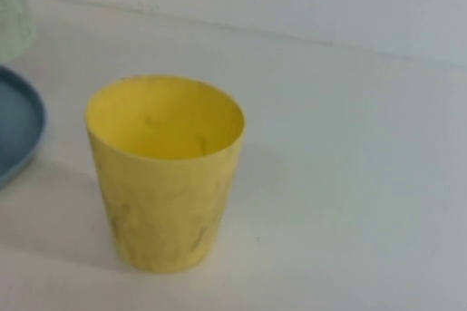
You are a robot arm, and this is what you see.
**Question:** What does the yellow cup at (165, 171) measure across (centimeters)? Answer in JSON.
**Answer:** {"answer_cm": 7.0}

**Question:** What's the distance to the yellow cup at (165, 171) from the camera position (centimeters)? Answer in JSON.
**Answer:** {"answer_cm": 24.6}

